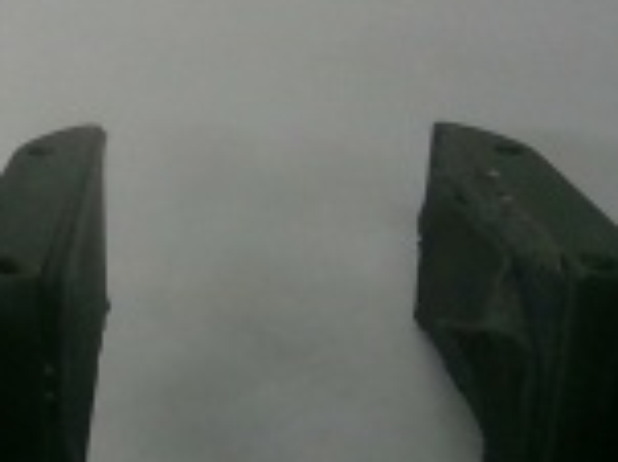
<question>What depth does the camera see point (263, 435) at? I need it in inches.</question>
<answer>4.4 in.</answer>
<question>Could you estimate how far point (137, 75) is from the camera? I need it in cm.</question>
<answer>14.1 cm.</answer>
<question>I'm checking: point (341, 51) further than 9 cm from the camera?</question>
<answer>Yes.</answer>
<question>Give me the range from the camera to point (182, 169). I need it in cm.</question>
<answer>13.1 cm.</answer>
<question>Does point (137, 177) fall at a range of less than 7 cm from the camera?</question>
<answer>No.</answer>
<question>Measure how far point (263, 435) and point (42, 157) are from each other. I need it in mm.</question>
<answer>46 mm.</answer>
